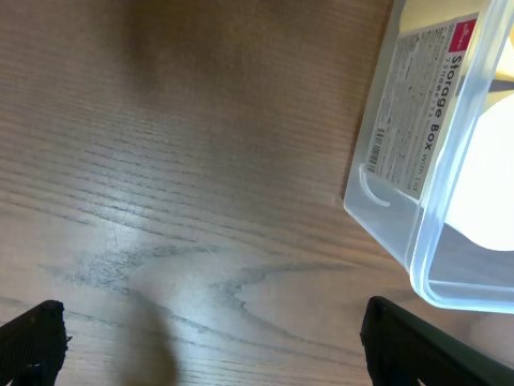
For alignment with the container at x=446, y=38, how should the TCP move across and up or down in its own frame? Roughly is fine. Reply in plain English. The alignment correction needed for the container at x=446, y=38 in the tool frame is 0.11 metres right and 0.07 metres up.
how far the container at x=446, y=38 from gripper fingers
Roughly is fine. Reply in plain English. The gap from the gripper tips to the container at x=446, y=38 is around 0.16 metres.
